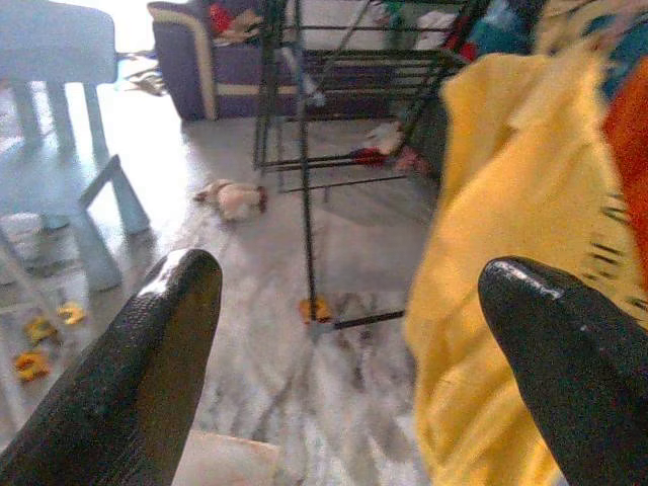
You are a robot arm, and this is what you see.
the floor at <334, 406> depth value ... 87 cm.
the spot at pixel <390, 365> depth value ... 96 cm.
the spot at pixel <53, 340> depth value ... 93 cm.
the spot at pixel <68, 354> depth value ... 91 cm.
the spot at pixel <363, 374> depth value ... 93 cm.
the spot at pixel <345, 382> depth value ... 91 cm.
